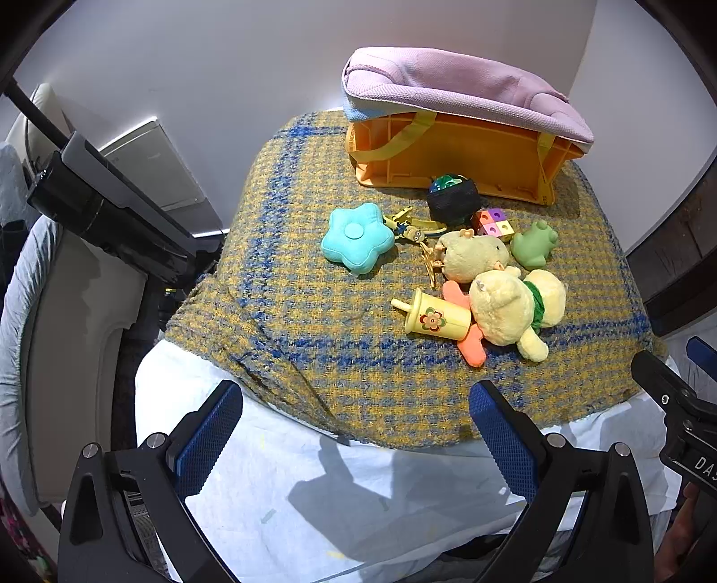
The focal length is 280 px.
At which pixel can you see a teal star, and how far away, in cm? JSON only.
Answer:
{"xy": [357, 236], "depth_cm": 27.8}

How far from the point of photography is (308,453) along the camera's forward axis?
19.0 cm

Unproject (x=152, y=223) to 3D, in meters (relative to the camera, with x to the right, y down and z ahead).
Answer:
(-0.485, -0.193, 0.512)

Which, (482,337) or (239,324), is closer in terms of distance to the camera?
(482,337)

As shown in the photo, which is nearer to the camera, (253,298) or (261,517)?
(261,517)

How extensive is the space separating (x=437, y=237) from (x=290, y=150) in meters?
0.27

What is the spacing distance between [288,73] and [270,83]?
0.04 m

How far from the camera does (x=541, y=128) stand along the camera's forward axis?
0.634ft

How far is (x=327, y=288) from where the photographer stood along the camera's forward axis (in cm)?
28.5

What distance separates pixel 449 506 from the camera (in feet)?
0.63

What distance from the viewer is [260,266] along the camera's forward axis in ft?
0.98

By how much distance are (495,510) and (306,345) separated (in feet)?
0.83

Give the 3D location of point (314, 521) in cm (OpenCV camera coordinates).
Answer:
(-3.1, 16.9, 16.4)

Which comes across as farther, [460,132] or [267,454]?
[460,132]

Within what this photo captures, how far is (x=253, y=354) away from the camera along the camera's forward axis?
0.24 meters

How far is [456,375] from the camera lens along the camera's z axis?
23.9 cm

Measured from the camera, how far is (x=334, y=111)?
42.4cm

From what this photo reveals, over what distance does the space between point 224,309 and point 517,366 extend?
305 millimetres
